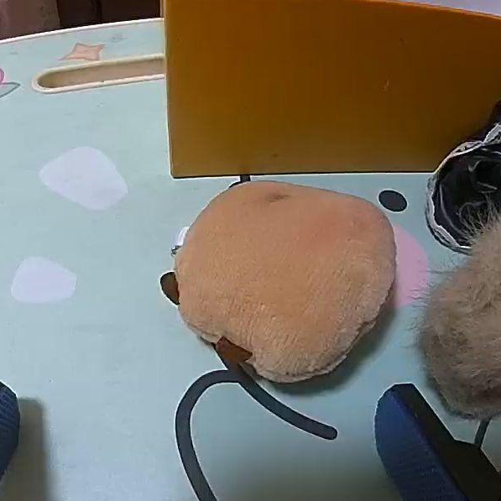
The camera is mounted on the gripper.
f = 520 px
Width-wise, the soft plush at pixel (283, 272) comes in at 1.9 in.
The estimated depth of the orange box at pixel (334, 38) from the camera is 5.0 in.
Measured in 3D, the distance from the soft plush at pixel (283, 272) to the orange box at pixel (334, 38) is 2.6 in.
